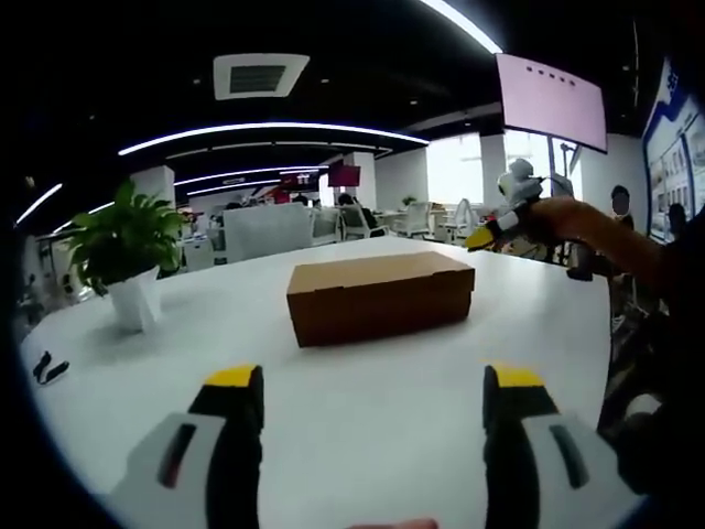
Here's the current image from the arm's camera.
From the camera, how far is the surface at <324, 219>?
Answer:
Maybe 267cm.
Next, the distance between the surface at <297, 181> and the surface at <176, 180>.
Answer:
Around 393cm, point to point.
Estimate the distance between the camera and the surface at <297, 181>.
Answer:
Close to 359cm.
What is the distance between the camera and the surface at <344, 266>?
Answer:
44cm from the camera.
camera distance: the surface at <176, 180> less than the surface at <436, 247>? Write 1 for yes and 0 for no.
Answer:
0
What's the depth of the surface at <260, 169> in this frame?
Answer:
It's roughly 544cm from the lens.
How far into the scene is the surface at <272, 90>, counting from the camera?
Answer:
Looks like 215cm.
